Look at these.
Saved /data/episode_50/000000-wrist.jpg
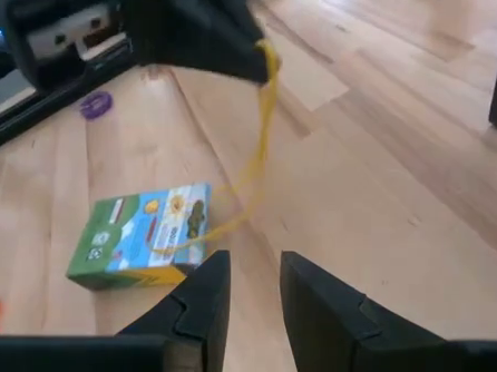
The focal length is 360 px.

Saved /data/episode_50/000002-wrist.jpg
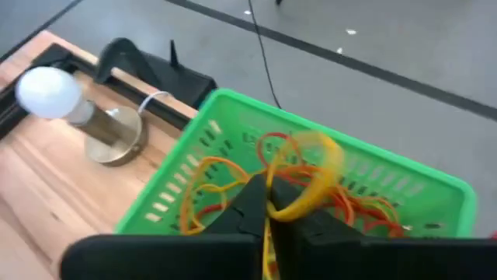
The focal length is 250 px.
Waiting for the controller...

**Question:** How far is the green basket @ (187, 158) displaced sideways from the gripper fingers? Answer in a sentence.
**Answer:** The horizontal offset in the image from the tool tip to the green basket @ (187, 158) is 4.9 centimeters to the left.

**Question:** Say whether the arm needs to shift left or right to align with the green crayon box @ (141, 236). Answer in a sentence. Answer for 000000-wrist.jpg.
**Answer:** With respect to the fingers, the green crayon box @ (141, 236) is located on the left.

